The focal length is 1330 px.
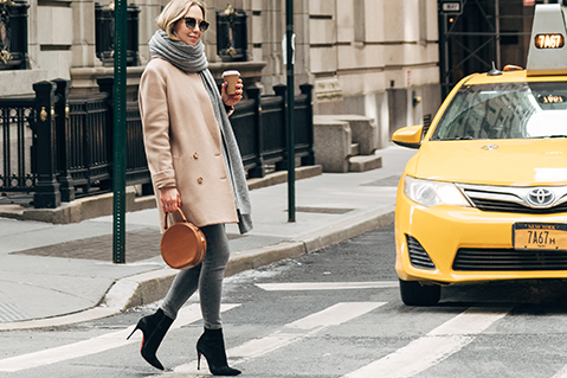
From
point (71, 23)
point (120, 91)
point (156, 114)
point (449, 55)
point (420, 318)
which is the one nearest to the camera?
point (156, 114)

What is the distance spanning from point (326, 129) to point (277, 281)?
972 cm

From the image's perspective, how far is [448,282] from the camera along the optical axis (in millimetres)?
8256

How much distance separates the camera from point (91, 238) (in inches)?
465

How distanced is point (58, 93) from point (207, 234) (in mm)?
6897

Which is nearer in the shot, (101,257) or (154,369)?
(154,369)

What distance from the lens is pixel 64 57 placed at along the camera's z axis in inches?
620

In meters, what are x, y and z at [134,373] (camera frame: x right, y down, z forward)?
(-0.75, 0.93, 6.75)

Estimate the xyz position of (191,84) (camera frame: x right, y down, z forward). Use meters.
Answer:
(-0.46, -0.52, 6.66)

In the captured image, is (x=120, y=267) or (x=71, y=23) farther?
(x=71, y=23)

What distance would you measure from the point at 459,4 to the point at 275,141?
48.2 feet

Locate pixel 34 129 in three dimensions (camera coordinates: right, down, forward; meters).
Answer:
(-2.43, -0.58, 13.05)

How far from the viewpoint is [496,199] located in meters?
8.10

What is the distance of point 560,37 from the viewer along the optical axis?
10.3 meters

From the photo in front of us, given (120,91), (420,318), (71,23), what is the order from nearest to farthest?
(420,318)
(120,91)
(71,23)

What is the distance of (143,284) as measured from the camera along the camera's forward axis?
369 inches

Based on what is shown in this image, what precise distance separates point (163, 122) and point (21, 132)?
6.56m

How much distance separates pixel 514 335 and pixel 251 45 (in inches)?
540

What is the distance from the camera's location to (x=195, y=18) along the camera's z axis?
662 cm

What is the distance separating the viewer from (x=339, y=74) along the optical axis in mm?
24975

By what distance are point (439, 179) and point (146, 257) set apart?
321cm

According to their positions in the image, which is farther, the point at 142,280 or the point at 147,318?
the point at 142,280

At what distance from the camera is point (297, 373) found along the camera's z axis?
21.8 ft
